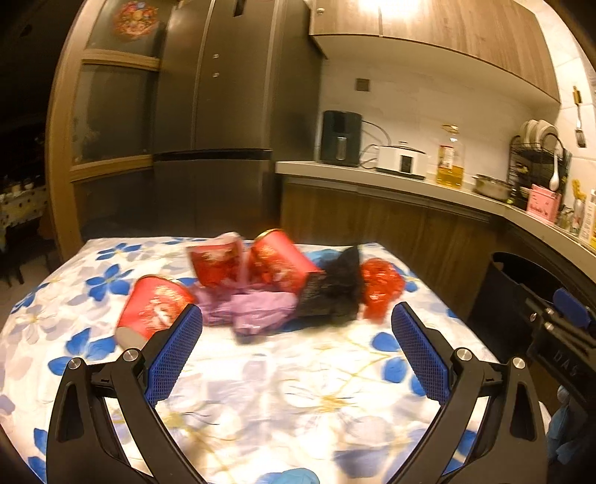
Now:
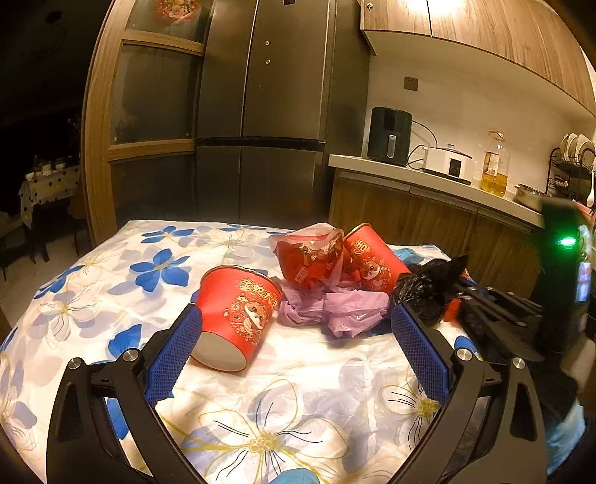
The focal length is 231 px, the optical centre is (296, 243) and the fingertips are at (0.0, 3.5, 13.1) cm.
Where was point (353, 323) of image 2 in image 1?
[252, 321]
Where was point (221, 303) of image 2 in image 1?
[137, 306]
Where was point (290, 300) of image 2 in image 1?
[203, 302]
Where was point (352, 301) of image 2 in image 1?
[250, 301]
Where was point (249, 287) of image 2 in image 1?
[162, 292]
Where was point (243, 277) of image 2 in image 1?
[159, 284]
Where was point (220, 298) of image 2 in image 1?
[138, 301]
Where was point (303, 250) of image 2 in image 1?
[205, 258]
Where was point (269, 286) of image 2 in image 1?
[182, 290]
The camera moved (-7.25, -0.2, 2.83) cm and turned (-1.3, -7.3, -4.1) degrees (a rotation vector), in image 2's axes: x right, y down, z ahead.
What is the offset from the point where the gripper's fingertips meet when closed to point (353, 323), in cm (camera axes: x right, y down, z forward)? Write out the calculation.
In image 1: (252, 321)
Lens distortion: too large to triangulate
Depth by eye ≈ 19.4 cm
Right of the camera ≈ 5.2 cm
Down from the camera ≈ 7.2 cm
Offset = (right, down, depth) - fingertips = (5.2, 7.2, 19.4) - (0.0, 3.5, 13.1) = (5.2, 3.7, 6.3) cm
If I closed now, would that point be between the fingertips? no
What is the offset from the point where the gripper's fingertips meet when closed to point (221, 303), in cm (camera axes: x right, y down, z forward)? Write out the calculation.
In image 1: (137, 306)
Lens distortion: too large to triangulate
Depth by eye ≈ 17.0 cm
Right of the camera ≈ -5.9 cm
Down from the camera ≈ 4.7 cm
Offset = (right, down, depth) - fingertips = (-5.9, 4.7, 17.0) - (0.0, 3.5, 13.1) = (-5.9, 1.2, 3.9) cm
If I closed now, would that point be between the fingertips? no
